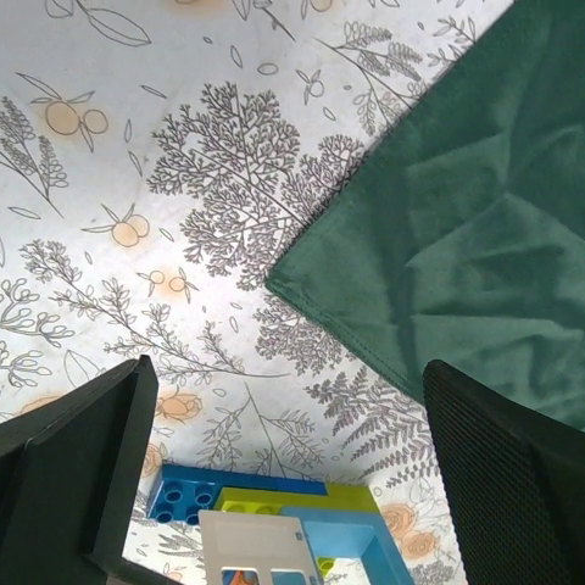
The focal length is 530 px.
Prompt: How big is the sideways gap from the hand to the dark green satin-like cloth napkin at (555, 244), and which way, in m?
Response: 0.133 metres right

Prompt: How much approach distance remains between the fingertips and the dark green satin-like cloth napkin at (555, 244), in m?
Response: 0.107 metres

